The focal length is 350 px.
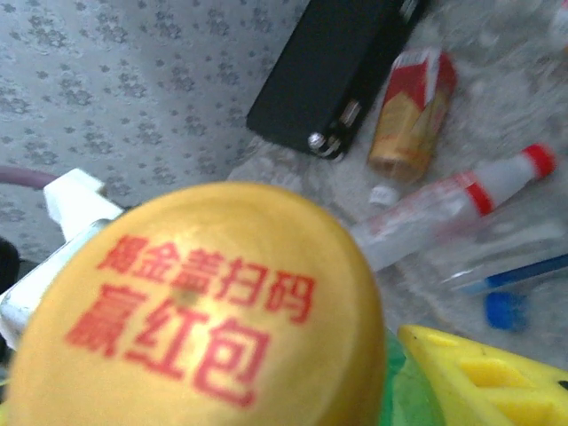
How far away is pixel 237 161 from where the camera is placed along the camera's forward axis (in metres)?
0.700

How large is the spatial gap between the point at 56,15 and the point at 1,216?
1.088 feet

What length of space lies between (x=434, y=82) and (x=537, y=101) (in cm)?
10.1

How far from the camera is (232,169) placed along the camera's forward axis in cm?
70.4

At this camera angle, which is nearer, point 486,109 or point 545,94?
point 545,94

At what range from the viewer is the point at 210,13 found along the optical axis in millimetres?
595

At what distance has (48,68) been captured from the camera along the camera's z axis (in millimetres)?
519

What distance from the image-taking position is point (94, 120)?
57.9 centimetres

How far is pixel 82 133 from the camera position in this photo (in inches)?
22.79

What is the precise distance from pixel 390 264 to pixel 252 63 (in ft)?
1.616

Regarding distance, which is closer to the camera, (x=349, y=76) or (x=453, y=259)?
(x=453, y=259)

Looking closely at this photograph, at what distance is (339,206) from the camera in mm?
475

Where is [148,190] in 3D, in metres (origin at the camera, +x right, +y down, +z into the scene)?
(-0.268, -0.045, 0.679)

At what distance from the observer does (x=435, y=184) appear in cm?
33.7

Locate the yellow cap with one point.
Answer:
(195,301)

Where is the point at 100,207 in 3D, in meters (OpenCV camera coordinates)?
(-0.067, -0.002, 0.125)

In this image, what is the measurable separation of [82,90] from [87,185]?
0.525m

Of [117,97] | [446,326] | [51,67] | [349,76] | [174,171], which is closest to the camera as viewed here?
[446,326]
